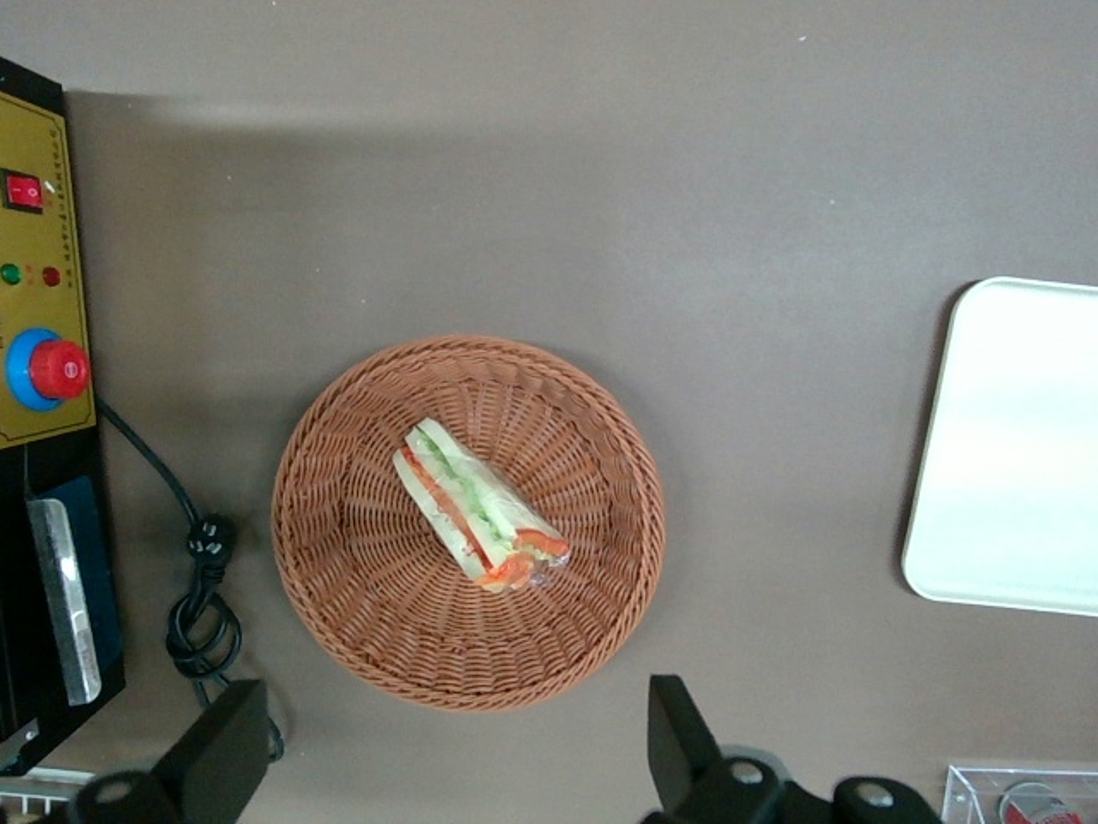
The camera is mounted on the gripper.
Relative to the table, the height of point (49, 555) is 4in.
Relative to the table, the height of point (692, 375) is 0in.
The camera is 21in above the table.
